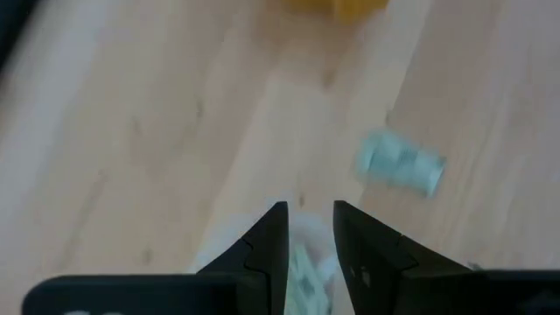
**Given the gripper's current pointing direction, how far ahead of the fingertips is the sachet at 305,271, in cm?**
6.3 centimeters from the fingertips.

**Based on the wrist camera, what up or down move of the end effector aligns it with the sachet at 305,271, in cm?**
Shift 8.5 centimeters down to line up.

